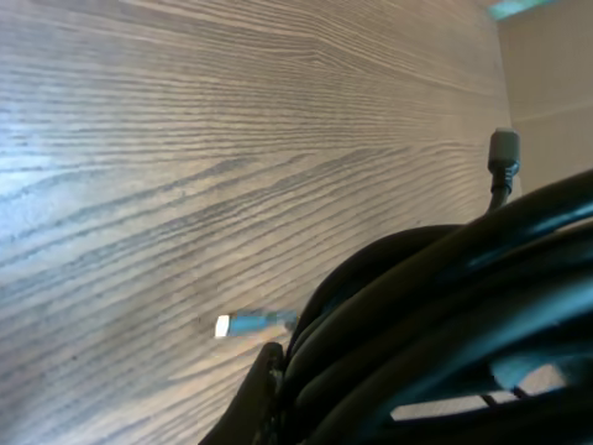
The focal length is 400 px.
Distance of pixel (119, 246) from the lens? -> 0.216 m
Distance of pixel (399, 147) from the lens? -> 0.452 m
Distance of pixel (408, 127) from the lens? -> 0.472 m
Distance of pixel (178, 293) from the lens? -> 0.238 m
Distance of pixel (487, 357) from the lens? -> 0.067 m
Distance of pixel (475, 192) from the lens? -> 0.615 m
